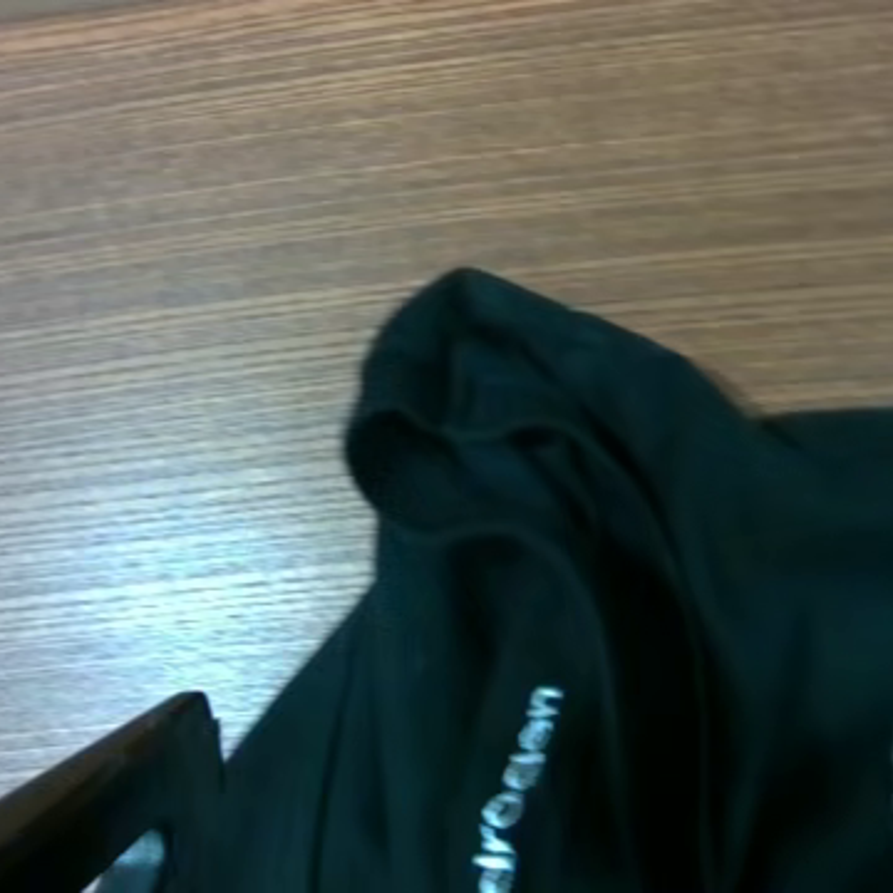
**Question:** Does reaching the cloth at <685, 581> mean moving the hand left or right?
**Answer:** right

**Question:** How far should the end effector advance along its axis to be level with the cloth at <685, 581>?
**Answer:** 0.076 m

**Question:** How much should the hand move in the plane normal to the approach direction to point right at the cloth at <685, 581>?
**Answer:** 0.028 m to the right / 0.032 m down

